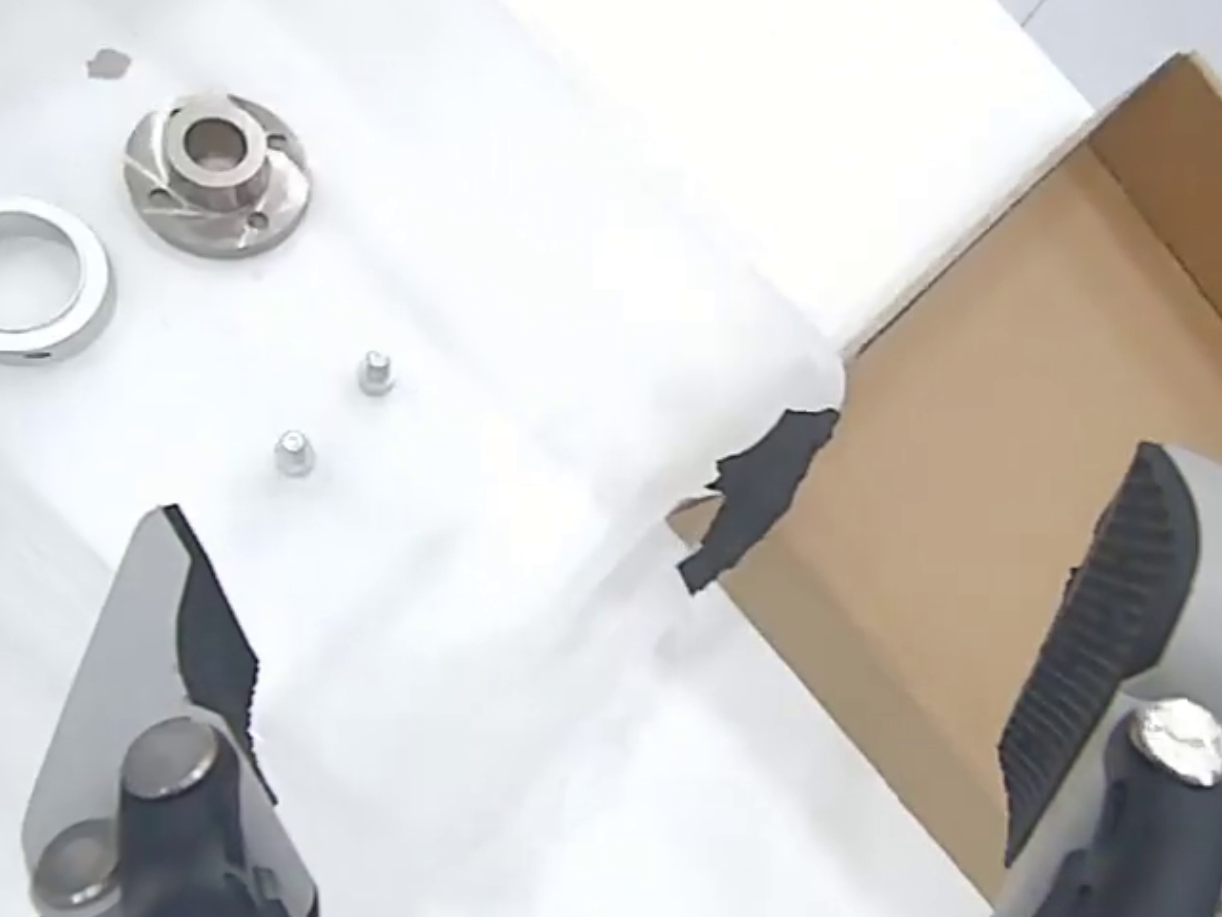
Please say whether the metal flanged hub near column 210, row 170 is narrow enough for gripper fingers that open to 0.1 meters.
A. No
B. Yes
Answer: B. Yes
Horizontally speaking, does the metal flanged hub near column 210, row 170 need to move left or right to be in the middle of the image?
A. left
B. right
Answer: B. right
